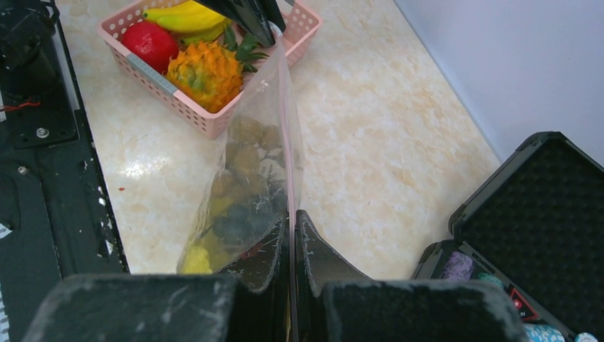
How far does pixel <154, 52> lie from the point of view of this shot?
~43.2cm
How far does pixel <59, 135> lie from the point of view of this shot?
~40.9cm
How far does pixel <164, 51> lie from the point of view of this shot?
~43.9cm
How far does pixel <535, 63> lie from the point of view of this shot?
~57.4cm
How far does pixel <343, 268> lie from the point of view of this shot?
~8.1cm
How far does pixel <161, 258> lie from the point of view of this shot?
~39.6cm
